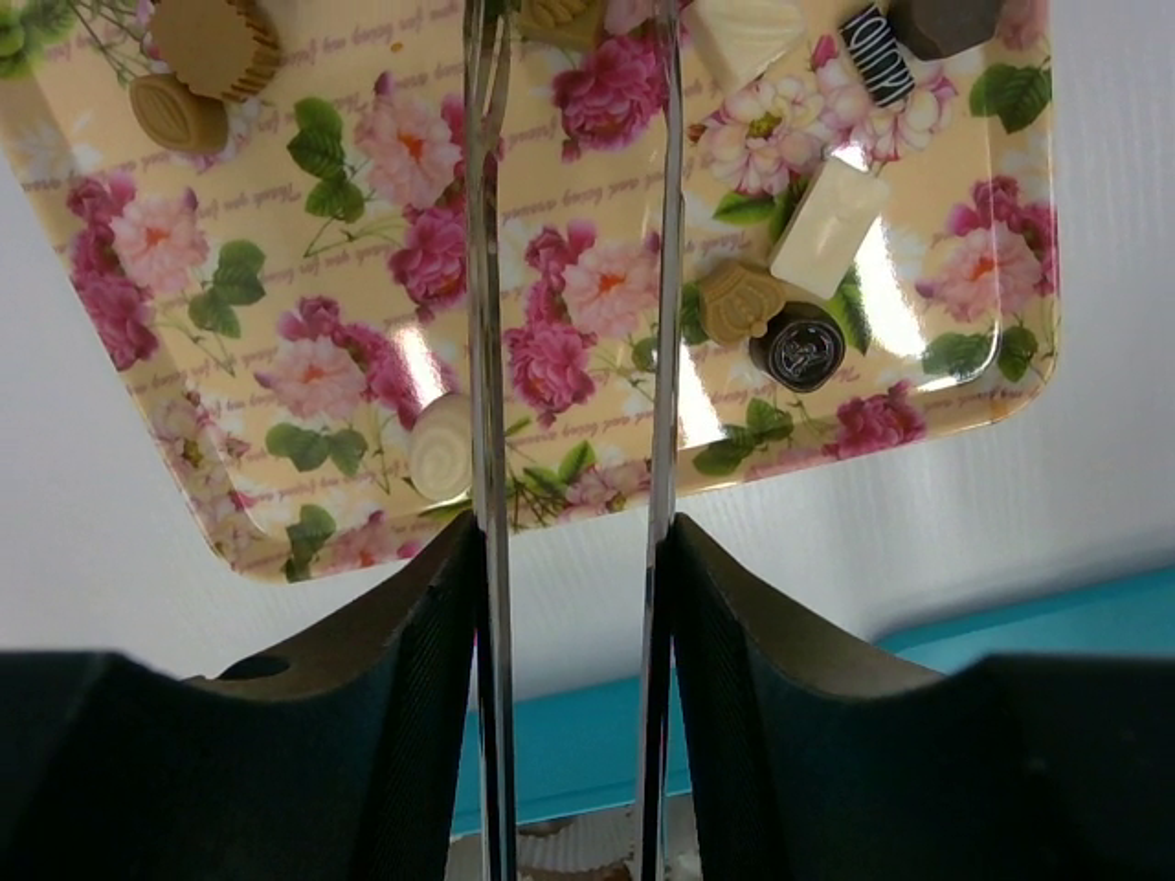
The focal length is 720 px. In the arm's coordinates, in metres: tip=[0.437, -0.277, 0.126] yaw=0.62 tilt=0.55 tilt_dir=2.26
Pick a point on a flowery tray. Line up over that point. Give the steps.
Flowery tray: at (270, 285)
Where the gripper would land: (589, 400)
Gap right in the image ≈ -0.105 m
Gap up in the image ≈ 0.038 m
Image right, in the arm's axes = (cos(yaw), sin(yaw)) = (cos(0.62), sin(0.62)) = (0.814, 0.581)
Image up, in the arm's axes = (-sin(yaw), cos(yaw)) = (-0.581, 0.814)
Move = gap right × image right + gap up × image up = -0.105 × (0.814, 0.581) + 0.038 × (-0.581, 0.814) = (-0.108, -0.030) m
New position = tip + move = (0.437, -0.277) + (-0.108, -0.030) = (0.329, -0.307) m
Length of the move = √((-0.108)² + (-0.030)²) = 0.112 m
Lined up already (within 0.02 m)? 0.112 ≥ 0.02, so no
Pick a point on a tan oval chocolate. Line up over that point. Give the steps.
Tan oval chocolate: at (180, 120)
Where the gripper would land: (589, 400)
Gap right in the image ≈ -0.117 m
Gap up in the image ≈ 0.087 m
Image right, in the arm's axes = (cos(yaw), sin(yaw)) = (cos(0.62), sin(0.62)) = (0.814, 0.581)
Image up, in the arm's axes = (-sin(yaw), cos(yaw)) = (-0.581, 0.814)
Move = gap right × image right + gap up × image up = -0.117 × (0.814, 0.581) + 0.087 × (-0.581, 0.814) = (-0.146, 0.003) m
New position = tip + move = (0.437, -0.277) + (-0.146, 0.003) = (0.291, -0.274) m
Length of the move = √((-0.146)² + 0.003²) = 0.146 m
Lined up already (within 0.02 m)? 0.146 ≥ 0.02, so no
